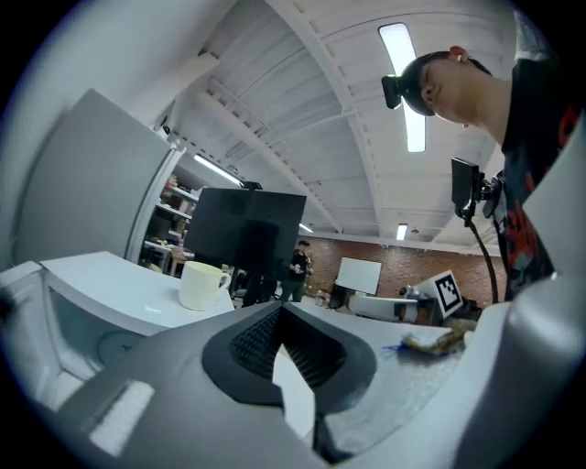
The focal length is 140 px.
What's the depth to the point at column 261, row 159 in metres? Just the number.
=> 2.7
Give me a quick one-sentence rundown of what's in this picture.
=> A fisheye wrist view of a workshop-like room with a pale cup on a white surface, a dark screen behind it, and a person wearing head-mounted gear on the right.
Which one's further back, the point at column 362, row 268 or the point at column 384, row 213?
=> point at column 362, row 268
What's the camera depth reading for the point at column 403, row 245 in metres? Just the number.
=> 4.0
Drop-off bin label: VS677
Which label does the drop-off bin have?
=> The drop-off bin is labelled VS677.
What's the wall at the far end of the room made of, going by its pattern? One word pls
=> Brick
Tell me how far into the scene the cup at column 201, row 284 sits, measured from the camera. Give it in metres. Just the number.
=> 0.2
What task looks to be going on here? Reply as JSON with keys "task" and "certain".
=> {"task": "handling items on a tabletop with a gripper, exact goal unclear", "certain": false}
